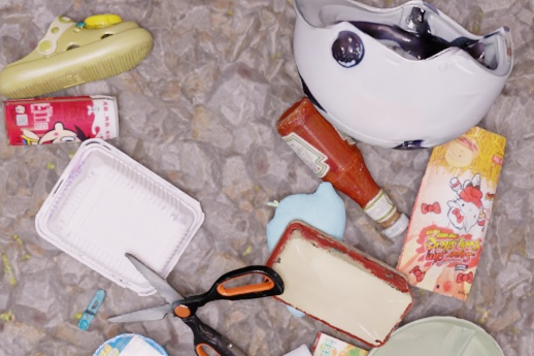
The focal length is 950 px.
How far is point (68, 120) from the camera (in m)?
1.091
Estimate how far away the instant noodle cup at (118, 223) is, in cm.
111.4
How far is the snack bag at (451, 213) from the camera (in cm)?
117.7
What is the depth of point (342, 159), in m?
1.134
